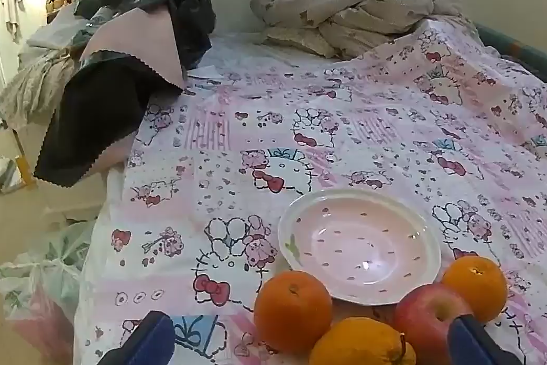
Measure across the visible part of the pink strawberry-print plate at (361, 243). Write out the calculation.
Actual size ≈ 20.0 cm
Edge pixels: (279, 226), (439, 265)
Apparent size = √((439 − 279)² + (265 − 226)²) = 165 px
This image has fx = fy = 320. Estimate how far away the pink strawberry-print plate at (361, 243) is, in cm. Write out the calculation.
Depth = focal length × actual size ÷ apparent size = 320 × 20.0 ÷ 165 = 38.8 cm
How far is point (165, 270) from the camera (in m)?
0.337
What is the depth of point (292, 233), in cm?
39.3
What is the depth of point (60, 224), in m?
0.880
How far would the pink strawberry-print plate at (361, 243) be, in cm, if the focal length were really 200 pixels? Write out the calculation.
Depth = focal length × actual size ÷ apparent size = 200 × 20.0 ÷ 165 = 24.2 cm
